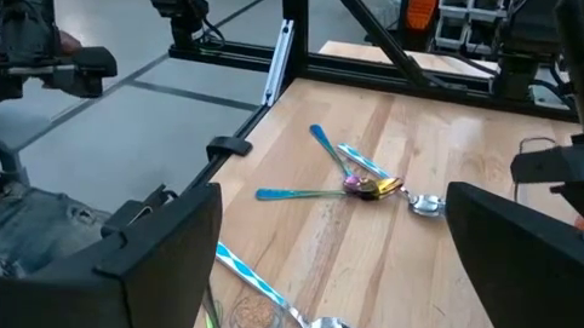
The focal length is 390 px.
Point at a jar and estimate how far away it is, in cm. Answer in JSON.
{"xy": [257, 315], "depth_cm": 34.6}
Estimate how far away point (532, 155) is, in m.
0.269
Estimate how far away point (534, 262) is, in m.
0.072
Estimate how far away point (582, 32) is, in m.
0.285
